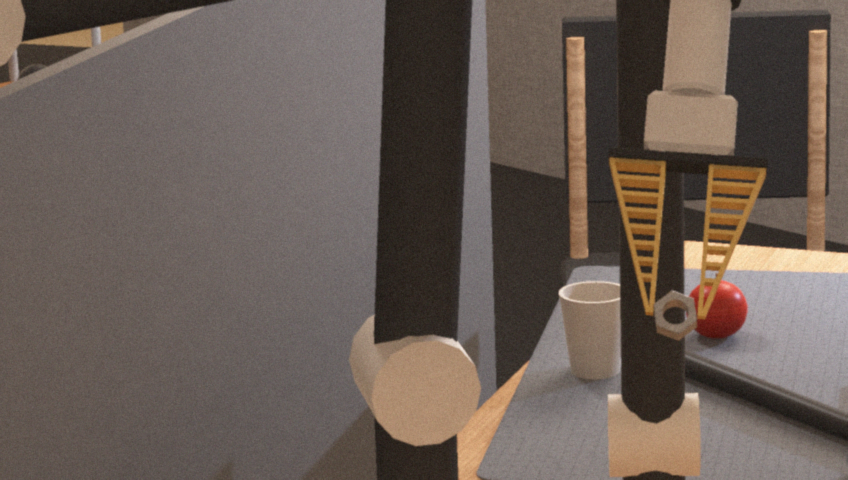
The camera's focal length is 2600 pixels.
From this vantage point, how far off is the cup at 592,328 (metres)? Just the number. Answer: 2.58
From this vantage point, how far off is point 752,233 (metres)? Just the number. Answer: 5.87
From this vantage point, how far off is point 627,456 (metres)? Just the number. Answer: 2.17
